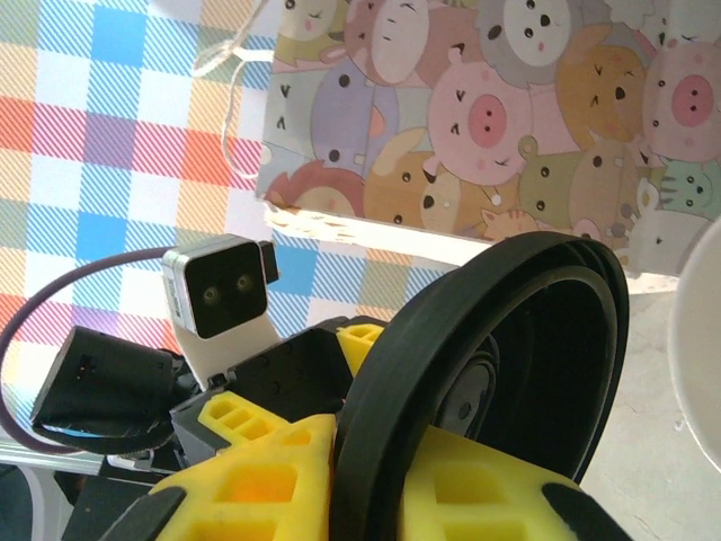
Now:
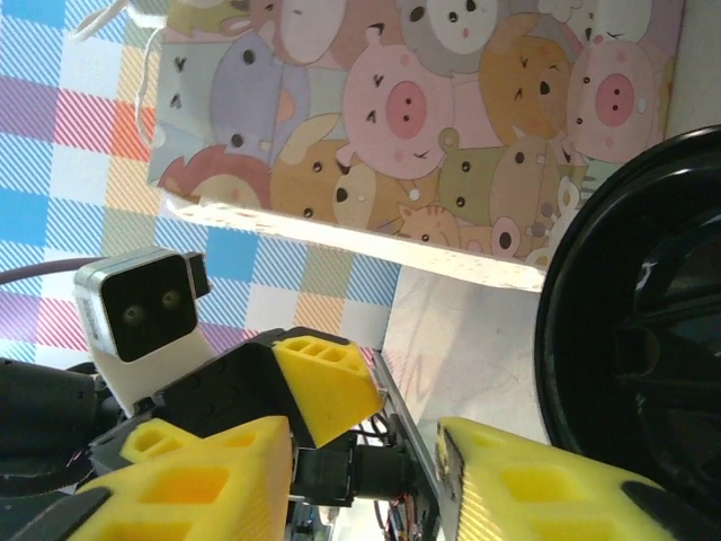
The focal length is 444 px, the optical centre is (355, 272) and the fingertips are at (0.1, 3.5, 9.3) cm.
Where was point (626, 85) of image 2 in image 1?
[704, 85]
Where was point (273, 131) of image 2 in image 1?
[366, 146]
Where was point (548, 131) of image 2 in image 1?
[624, 134]
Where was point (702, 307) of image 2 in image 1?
out of view
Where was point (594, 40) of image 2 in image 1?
[668, 44]
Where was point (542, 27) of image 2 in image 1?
[615, 36]
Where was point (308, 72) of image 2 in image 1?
[396, 91]
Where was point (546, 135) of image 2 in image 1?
[623, 139]
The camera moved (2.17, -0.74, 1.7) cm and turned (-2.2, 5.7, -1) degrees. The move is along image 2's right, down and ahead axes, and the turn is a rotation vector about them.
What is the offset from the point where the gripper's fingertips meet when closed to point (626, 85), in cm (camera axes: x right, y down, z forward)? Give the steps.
Same point in image 1: (704, 85)
Lens distortion: small
Corrected for the turn = (704, 85) rotated by (2.2, -5.7, 1) degrees = (645, 84)
Shift in x = 645 − 626 = 19 px
Pixels from centre = 645 − 355 = 290 px
Depth = (focal length × move right − pixels from centre × move ahead) / shift = (444 × 2.17 − 290 × 1.7) / 19 = (963.48 − 493) / 19 = 470.48 / 19 = 24.8 cm
Right of the camera ≈ 15.4 cm
Down from the camera ≈ -10.5 cm
Offset = (right, down, depth) − fingertips = (15.4, -10.5, 24.8) − (0.1, 3.5, 9.3) = (15.3, -14.0, 15.5) cm
Would closing now pinch that exact spot? no
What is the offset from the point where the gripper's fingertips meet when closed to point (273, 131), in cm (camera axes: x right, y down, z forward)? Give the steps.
Same point in image 1: (366, 146)
Lens distortion: small
Corrected for the turn = (366, 146) rotated by (2.2, -5.7, 1) degrees = (324, 127)
Shift in x = 324 − 273 = 51 px
Pixels from centre = 324 − 355 = -31 px
Depth = (focal length × move right − pixels from centre × move ahead) / shift = (444 × 2.17 − (-31) × 1.7) / 51 = (963.48 − (-52.7)) / 51 = 1016.18 / 51 = 19.9 cm
Right of the camera = (x − centre x) × depth / focal length = (273 − 355) × 19.9 / 444 = -3.7 cm
Down from the camera = (y − centre y) × depth / focal length = (131 − 272) × 19.9 / 444 = -6.3 cm
Offset = (right, down, depth) − fingertips = (-3.7, -6.3, 19.9) − (0.1, 3.5, 9.3) = (-3.8, -9.8, 10.6) cm
Would closing now pinch that exact spot? no
